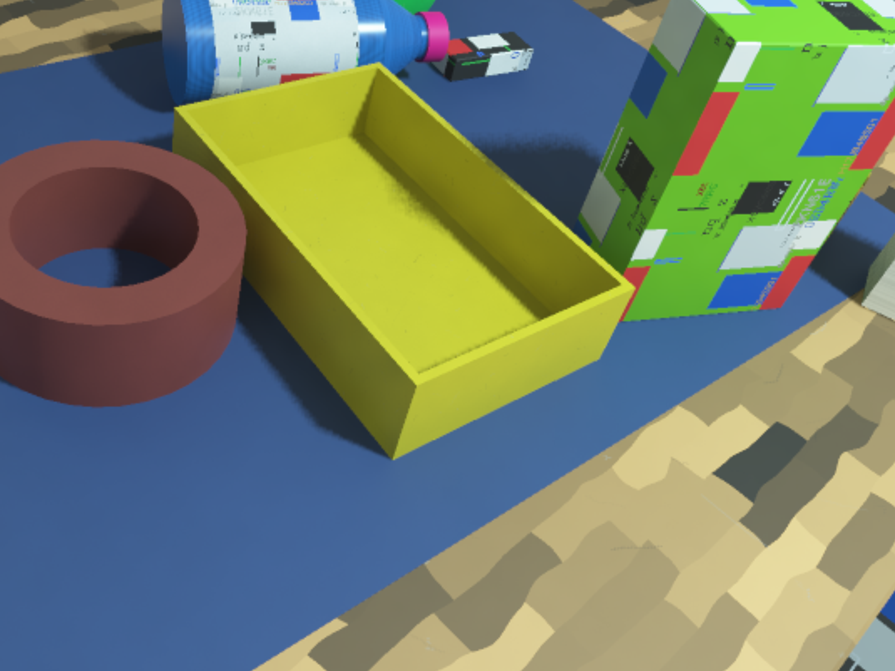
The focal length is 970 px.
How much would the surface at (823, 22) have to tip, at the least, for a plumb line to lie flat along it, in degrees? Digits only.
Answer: 90
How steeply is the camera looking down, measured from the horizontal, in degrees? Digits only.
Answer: 44
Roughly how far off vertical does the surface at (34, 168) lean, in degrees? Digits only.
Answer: 90
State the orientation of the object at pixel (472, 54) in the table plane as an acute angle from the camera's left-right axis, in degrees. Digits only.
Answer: 33
